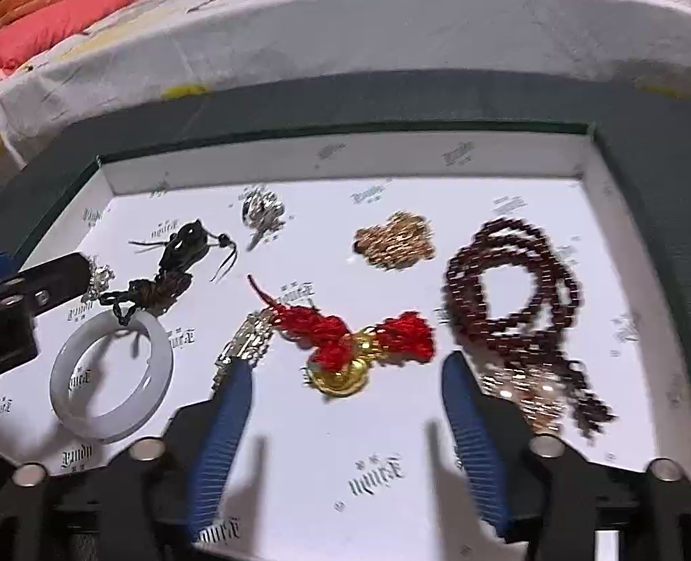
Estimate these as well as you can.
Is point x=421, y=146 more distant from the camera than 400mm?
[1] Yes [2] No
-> 2
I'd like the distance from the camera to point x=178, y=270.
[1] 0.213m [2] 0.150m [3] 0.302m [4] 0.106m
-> 1
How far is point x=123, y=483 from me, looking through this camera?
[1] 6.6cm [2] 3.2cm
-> 1
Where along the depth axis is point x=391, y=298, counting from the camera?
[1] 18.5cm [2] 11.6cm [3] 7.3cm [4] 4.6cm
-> 1
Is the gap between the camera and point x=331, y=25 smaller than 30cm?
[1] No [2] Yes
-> 1
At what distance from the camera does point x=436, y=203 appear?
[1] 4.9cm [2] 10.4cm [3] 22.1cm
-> 3
